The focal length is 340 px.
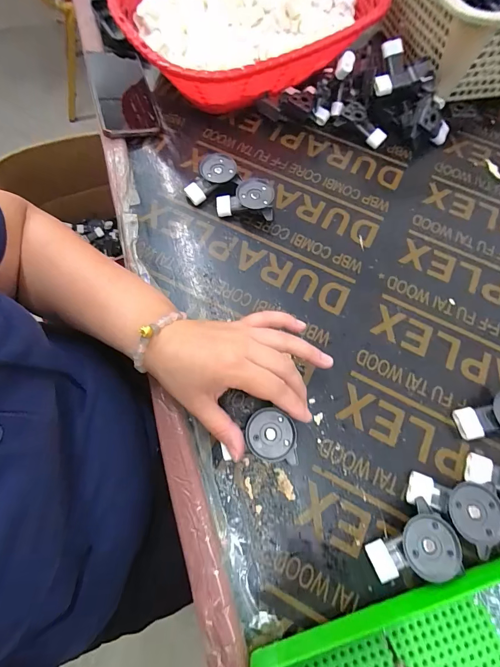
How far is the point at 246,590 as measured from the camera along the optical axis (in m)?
0.29

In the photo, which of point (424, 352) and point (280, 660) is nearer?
point (280, 660)

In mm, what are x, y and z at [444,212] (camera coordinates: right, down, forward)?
(241, -153, 421)

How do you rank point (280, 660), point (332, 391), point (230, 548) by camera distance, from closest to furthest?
point (280, 660) → point (230, 548) → point (332, 391)

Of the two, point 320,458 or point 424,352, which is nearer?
point 320,458

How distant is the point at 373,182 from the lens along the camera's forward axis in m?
0.43

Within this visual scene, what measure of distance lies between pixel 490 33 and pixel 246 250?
0.36m

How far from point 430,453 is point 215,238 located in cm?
31.4

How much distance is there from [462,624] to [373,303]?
0.904ft

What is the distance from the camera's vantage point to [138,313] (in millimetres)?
304

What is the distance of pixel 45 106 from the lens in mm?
1360

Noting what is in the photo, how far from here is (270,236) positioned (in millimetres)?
396

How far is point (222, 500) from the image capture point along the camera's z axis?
31.0 cm

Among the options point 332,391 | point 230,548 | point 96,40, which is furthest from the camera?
point 96,40

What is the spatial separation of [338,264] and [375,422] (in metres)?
0.17

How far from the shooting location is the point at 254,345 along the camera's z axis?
0.947 feet

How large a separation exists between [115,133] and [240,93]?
168 mm

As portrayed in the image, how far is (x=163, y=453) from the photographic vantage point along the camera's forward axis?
313mm

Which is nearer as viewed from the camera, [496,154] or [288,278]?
[288,278]

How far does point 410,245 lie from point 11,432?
16.71 inches

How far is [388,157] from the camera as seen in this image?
1.455 ft

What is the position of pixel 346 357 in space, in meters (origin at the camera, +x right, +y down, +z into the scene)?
(0.099, 0.023, 0.357)

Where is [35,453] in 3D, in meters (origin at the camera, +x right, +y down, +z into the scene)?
(-0.140, 0.077, 0.219)
